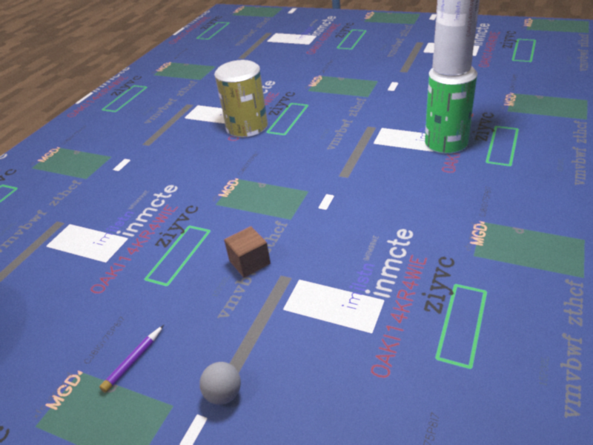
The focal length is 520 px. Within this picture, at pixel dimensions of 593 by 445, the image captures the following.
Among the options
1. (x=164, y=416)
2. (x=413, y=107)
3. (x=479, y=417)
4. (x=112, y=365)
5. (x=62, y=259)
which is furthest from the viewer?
(x=413, y=107)

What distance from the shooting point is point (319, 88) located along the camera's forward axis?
3.315ft

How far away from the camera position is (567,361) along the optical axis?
1.687 feet

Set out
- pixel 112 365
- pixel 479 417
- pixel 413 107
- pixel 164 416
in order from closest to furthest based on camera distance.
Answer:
pixel 479 417 → pixel 164 416 → pixel 112 365 → pixel 413 107

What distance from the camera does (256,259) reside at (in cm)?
63.8

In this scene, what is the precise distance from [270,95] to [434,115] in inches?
14.19

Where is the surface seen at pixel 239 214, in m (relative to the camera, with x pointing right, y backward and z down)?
(-0.080, -0.739, -0.011)

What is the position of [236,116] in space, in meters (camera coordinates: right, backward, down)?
(-0.099, -0.868, -0.175)

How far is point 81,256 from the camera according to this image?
0.70 metres

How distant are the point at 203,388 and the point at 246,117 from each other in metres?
0.50

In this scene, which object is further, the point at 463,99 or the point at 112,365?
the point at 463,99

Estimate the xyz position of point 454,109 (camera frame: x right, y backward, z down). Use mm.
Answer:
(225, -748, -162)

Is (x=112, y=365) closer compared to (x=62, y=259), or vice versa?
(x=112, y=365)

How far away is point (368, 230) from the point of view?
688 mm

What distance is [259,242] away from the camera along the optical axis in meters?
0.63

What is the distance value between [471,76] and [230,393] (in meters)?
0.53

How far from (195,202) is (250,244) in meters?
0.18

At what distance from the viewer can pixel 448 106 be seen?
0.75 m

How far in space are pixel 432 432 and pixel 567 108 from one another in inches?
25.07

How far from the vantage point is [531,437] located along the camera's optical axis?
46.1 cm

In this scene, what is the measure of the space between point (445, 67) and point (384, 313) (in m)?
0.36

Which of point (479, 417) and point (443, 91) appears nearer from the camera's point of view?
point (479, 417)

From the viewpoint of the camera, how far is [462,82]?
72.3 cm
